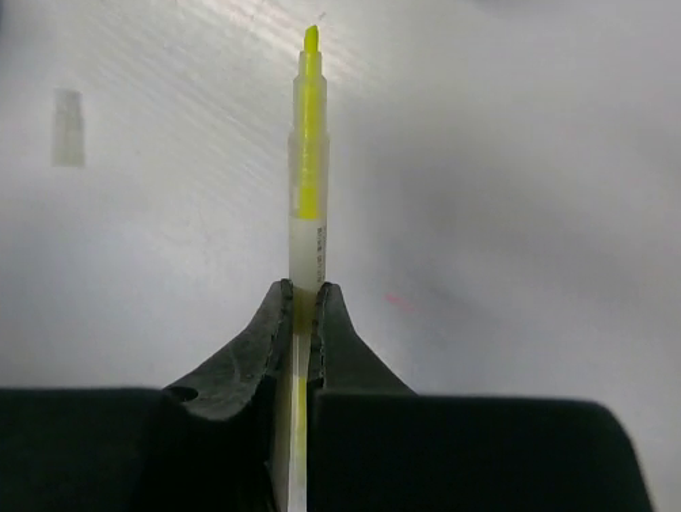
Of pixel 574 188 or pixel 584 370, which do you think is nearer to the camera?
pixel 574 188

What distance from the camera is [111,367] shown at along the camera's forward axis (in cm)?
25.6

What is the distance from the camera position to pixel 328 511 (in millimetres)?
30

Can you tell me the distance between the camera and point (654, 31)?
20.4 cm

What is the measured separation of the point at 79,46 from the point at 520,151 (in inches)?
7.39

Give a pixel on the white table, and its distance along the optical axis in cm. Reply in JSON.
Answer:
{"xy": [560, 178], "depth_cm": 22.2}

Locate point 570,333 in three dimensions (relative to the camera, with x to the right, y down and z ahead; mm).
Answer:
(103, 34, 242)

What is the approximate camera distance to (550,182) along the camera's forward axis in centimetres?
22.3

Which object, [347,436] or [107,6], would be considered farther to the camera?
[107,6]

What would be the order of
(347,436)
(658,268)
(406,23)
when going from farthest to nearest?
(658,268), (406,23), (347,436)

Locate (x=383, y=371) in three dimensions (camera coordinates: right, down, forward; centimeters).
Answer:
(0.7, 1.9, 8.8)

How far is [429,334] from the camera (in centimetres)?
24.5

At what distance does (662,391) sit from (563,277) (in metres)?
0.074

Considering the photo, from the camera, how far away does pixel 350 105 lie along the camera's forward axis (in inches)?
8.50

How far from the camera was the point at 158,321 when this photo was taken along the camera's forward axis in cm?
24.8

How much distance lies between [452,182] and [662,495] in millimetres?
187

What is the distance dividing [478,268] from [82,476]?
0.712ft

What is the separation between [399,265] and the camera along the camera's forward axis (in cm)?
23.5
